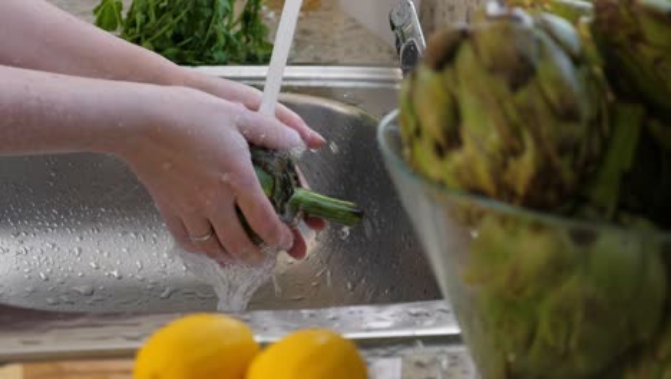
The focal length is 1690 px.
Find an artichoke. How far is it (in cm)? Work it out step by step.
Position in the image: (506, 109)
Edges: (402, 92), (607, 127)
Span in pixels = √((607 − 402)² + (127 − 92)²) = 208 px
Real span ≈ 9.5 cm
Depth = focal length × real span / span in pixels = 1690 × 9.5 / 208 = 77.2 cm
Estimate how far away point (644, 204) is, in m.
0.79
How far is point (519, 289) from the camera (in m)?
0.79
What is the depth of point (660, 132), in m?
0.79
